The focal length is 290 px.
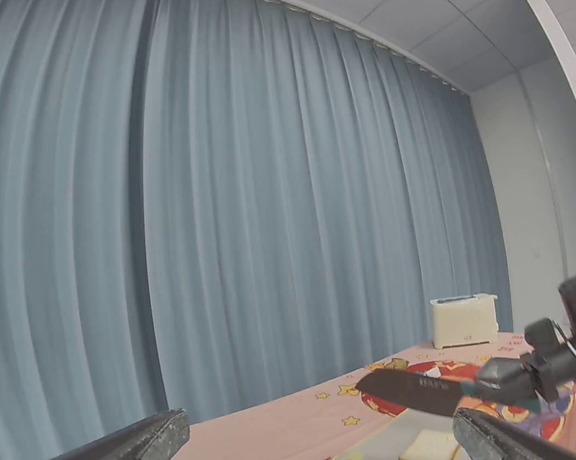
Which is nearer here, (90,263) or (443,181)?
(90,263)

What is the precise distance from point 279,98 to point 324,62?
529 mm

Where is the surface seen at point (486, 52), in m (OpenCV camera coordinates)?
(1.799, -1.754, 2.129)

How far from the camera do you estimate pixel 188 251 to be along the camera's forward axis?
1124mm

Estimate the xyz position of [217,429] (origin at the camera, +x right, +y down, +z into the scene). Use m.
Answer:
(-0.163, 0.430, 0.525)

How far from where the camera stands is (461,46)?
83.31 inches

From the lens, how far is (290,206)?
1401mm

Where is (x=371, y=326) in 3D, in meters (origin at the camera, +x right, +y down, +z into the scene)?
(0.473, 0.543, 1.515)

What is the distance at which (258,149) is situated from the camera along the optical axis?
1.383 meters

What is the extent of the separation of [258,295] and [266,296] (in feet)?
0.132

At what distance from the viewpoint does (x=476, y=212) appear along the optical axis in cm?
233.5

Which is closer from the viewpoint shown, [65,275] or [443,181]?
[65,275]

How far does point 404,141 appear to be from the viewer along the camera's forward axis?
1.977 m

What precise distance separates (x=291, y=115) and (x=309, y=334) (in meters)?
1.154

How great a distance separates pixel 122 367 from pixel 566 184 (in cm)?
349.5

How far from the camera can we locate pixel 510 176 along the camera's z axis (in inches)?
97.61

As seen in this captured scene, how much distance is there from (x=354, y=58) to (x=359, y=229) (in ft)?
4.315

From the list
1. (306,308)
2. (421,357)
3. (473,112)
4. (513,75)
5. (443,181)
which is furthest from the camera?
(473,112)

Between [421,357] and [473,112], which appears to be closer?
[421,357]

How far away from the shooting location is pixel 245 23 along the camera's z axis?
1.537 m

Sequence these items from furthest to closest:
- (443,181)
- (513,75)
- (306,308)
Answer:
(513,75)
(443,181)
(306,308)

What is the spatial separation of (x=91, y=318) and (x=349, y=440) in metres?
0.940

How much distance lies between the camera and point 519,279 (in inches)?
93.58
